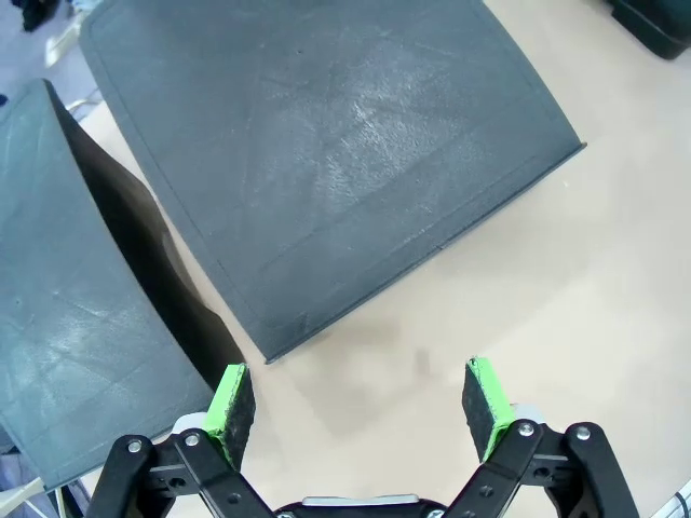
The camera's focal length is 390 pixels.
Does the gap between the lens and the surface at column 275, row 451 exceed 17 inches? nope
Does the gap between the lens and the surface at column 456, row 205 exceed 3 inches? yep
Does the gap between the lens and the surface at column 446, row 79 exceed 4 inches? yep
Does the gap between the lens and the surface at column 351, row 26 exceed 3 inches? yep
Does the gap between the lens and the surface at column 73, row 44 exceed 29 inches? yep
